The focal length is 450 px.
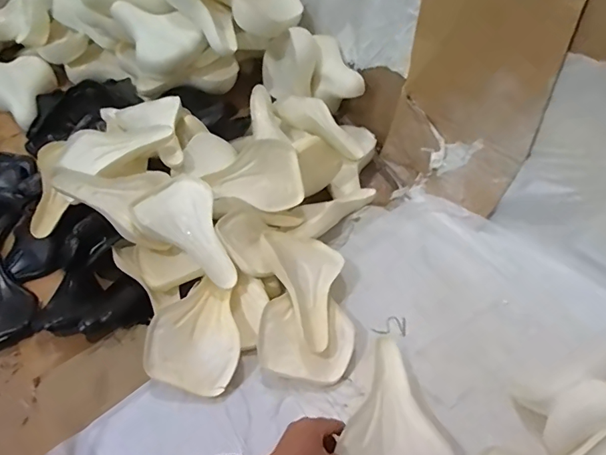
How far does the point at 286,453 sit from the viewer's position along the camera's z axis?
0.480m

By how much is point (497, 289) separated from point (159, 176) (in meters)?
0.596

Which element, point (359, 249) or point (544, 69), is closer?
point (544, 69)

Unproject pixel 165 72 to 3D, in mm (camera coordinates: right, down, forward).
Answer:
(-338, -379, 1083)

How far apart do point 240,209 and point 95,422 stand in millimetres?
401

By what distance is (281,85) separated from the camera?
1.176 meters

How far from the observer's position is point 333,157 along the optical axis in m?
0.929

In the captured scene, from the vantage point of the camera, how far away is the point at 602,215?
0.729 m

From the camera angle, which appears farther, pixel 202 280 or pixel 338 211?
pixel 338 211

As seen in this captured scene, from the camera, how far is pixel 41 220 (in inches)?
31.95

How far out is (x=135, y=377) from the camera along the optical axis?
0.655 metres

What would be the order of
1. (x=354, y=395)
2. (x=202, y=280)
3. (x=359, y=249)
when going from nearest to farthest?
1. (x=354, y=395)
2. (x=202, y=280)
3. (x=359, y=249)

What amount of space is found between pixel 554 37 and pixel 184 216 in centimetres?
59.9

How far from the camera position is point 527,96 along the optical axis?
28.52 inches

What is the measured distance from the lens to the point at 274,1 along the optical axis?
1078 millimetres

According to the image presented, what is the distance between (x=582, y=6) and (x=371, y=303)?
0.490 meters

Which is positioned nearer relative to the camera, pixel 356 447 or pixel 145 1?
pixel 356 447

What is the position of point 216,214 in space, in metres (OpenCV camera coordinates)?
(-0.145, -0.022, 0.745)

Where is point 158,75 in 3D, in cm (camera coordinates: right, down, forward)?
(-35.7, -37.5, 108.9)

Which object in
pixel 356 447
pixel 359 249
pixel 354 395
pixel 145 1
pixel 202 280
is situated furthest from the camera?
pixel 145 1

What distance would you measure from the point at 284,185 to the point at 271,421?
1.389ft

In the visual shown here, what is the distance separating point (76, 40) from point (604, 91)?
1.266 meters

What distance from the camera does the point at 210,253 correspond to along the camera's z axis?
70.6cm
